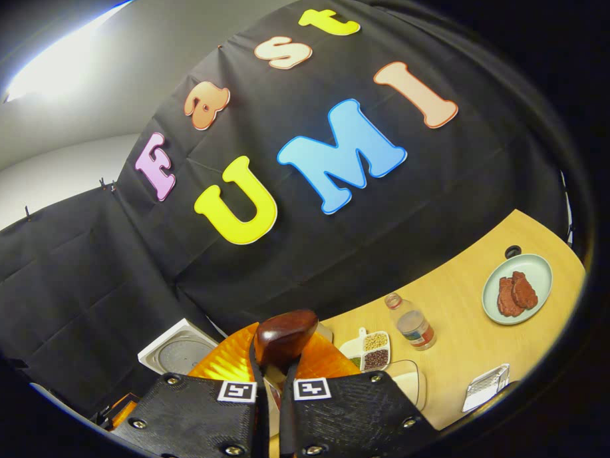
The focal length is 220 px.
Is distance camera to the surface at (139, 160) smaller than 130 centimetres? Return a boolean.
true
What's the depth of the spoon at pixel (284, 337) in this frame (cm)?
8.4 centimetres
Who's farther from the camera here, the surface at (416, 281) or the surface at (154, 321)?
the surface at (154, 321)
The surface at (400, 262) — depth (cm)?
69.3 centimetres
